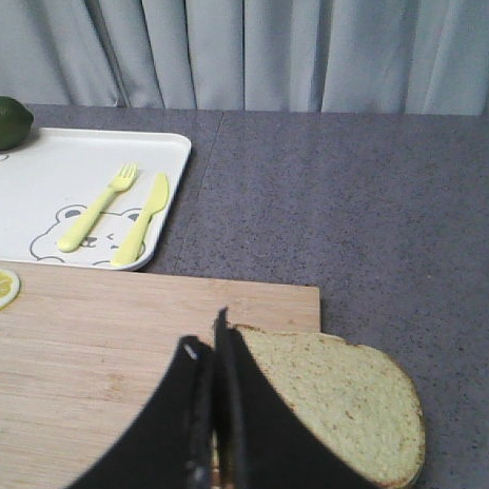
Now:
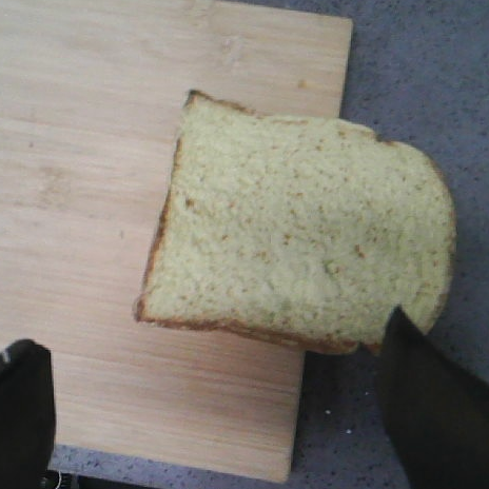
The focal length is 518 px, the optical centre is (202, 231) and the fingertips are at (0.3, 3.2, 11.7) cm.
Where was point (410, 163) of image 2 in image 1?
[373, 357]
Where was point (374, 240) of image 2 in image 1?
[359, 407]
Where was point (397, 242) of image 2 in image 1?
[376, 408]
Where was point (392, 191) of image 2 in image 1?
[365, 374]
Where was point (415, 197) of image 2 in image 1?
[383, 378]
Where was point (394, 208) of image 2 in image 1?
[369, 385]
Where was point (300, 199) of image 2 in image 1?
[299, 380]
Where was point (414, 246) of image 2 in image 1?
[390, 410]
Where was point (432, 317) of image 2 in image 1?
[417, 462]
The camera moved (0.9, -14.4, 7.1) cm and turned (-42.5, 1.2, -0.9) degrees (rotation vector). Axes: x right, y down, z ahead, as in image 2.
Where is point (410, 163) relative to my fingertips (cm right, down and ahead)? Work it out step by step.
In image 1: (373, 357)
Lens distortion: small
Without the rotation = (373, 357) rotated by (42.5, -1.2, 0.9) degrees = (379, -50)
Disparity in y = -50 - 163 = -213 px
Pixels from centre = -50 - 231 = -281 px
Depth = (focal length * move down - pixels from centre * move ahead) / disparity = (518 * (-14.4) - (-281) * 7.1) / (-213) = (-7459.2 - (-1995.1)) / (-213) = -5464.1 / (-213) = 25.7 cm
Right of the camera = (x - centre x) * depth / focal length = (410 - 202) * 25.7 / 518 = 10.3 cm
Down from the camera = (y - centre y) * depth / focal length = (163 - 231) * 25.7 / 518 = -3.4 cm
Offset = (right, down, depth) - fingertips = (10.3, -3.4, 25.7) - (0.3, 3.2, 11.7) = (10.0, -6.6, 14.0) cm
Is that point where the fingertips would close? no
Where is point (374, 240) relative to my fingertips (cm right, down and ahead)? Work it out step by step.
In image 1: (359, 407)
Lens distortion: small
Without the rotation = (359, 407) rotated by (42.5, -1.2, 0.9) degrees = (352, 6)
Disparity in y = 6 - 240 = -234 px
Pixels from centre = 6 - 231 = -225 px
Depth = (focal length * move down - pixels from centre * move ahead) / disparity = (518 * (-14.4) - (-225) * 7.1) / (-234) = (-7459.2 - (-1597.5)) / (-234) = -5861.7 / (-234) = 25.1 cm
Right of the camera = (x - centre x) * depth / focal length = (374 - 202) * 25.1 / 518 = 8.3 cm
Down from the camera = (y - centre y) * depth / focal length = (240 - 231) * 25.1 / 518 = 0.4 cm
Offset = (right, down, depth) - fingertips = (8.3, 0.4, 25.1) - (0.3, 3.2, 11.7) = (8.0, -2.8, 13.4) cm
Is that point where the fingertips would close? no
